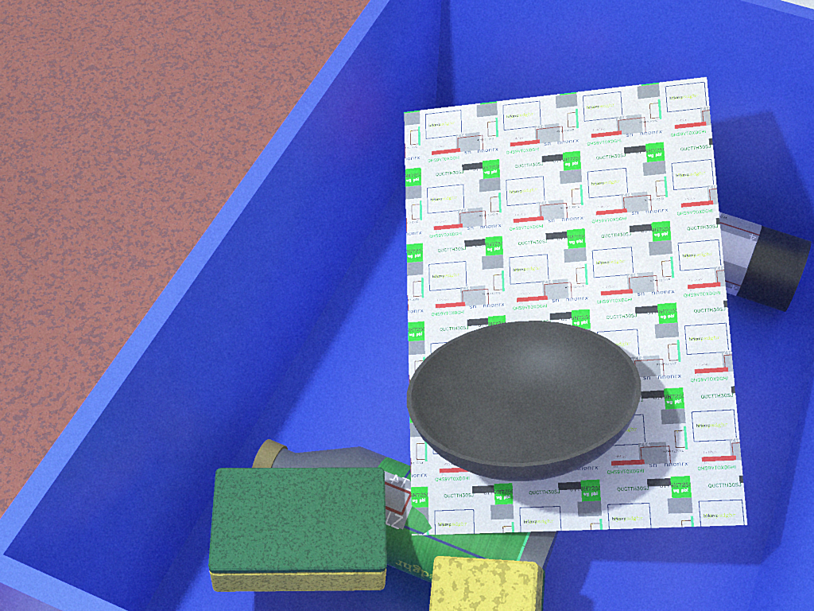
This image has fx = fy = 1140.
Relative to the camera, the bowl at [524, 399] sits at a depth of 73.5 cm.
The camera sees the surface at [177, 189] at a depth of 192.0 cm.
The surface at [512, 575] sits 69.5 cm from the camera.
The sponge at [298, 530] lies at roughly 69.5 cm from the camera.
